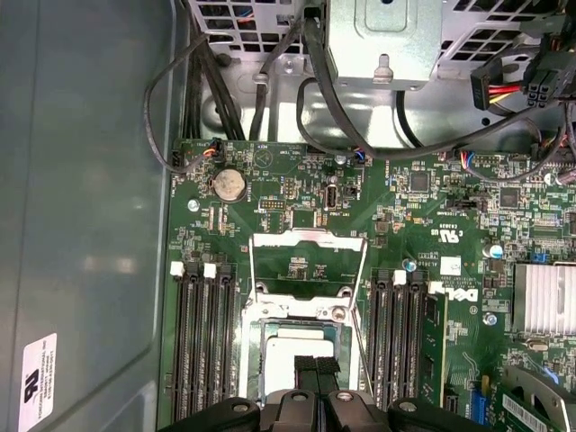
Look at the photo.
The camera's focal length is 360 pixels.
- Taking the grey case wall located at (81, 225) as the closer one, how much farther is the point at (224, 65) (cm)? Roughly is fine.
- The point at (224, 65) is farther by 11 centimetres.
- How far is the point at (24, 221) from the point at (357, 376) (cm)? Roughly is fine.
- It comes to 20 centimetres.
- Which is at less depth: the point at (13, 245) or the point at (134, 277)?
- The point at (13, 245) is closest.
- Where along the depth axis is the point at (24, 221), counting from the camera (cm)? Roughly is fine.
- 12 centimetres or so.
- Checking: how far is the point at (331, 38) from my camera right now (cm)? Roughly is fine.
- It's roughly 15 centimetres from the lens.
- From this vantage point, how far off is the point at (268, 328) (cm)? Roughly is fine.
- Close to 22 centimetres.
